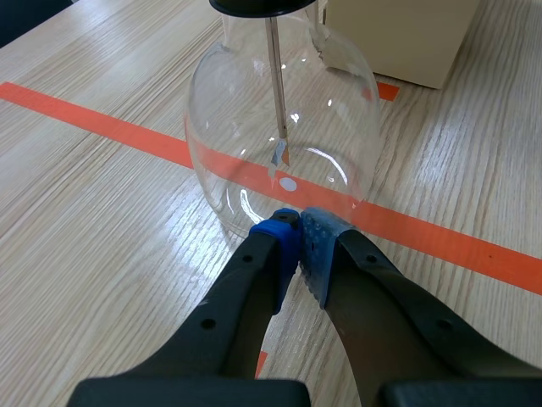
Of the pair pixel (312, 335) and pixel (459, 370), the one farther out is pixel (312, 335).
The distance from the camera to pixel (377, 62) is 25.0 cm.
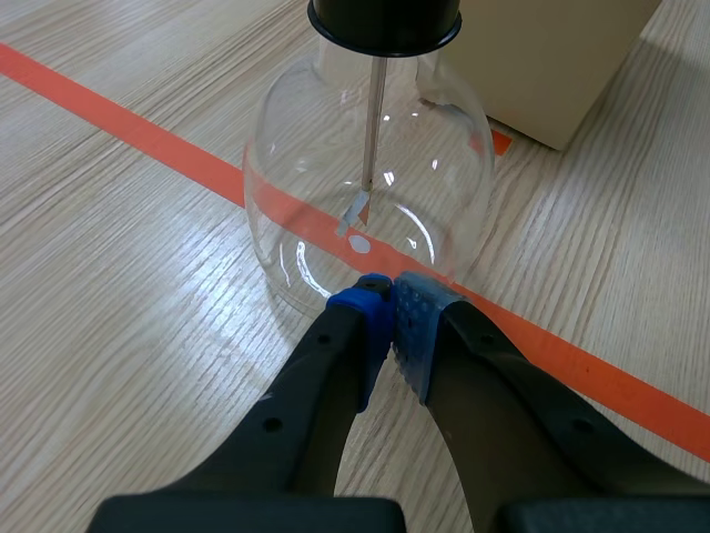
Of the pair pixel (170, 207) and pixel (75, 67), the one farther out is pixel (75, 67).
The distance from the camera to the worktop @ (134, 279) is 19.2 cm.
